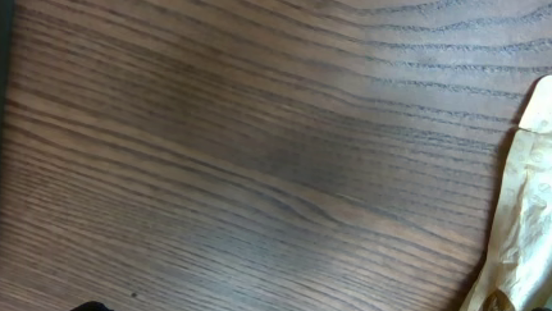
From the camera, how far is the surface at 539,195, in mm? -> Around 180 mm
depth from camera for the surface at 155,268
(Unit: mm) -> Around 238 mm
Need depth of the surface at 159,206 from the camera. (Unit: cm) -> Around 22.8 cm
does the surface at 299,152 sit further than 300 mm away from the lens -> No
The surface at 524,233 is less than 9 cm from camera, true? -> No
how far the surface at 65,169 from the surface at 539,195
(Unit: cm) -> Around 23.8 cm
